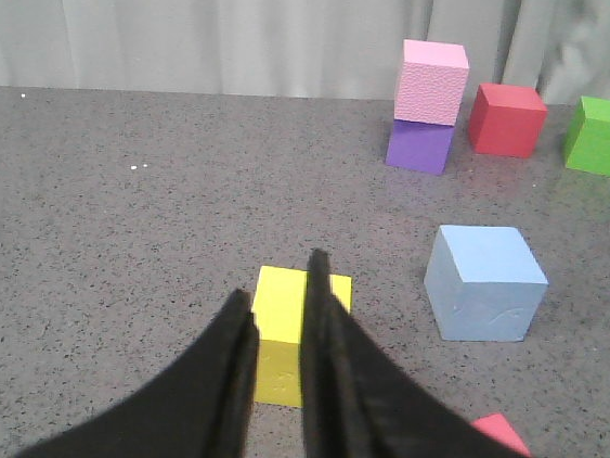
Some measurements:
Of the yellow cube at [287, 321] and the spot at pixel [354, 29], the one sitting further away is the spot at pixel [354, 29].
The depth of the spot at pixel [452, 431] is 72 millimetres.
The spot at pixel [34, 144] lies at roughly 560 millimetres from the camera.
The picture puts the spot at pixel [78, 98] at a depth of 650 millimetres.
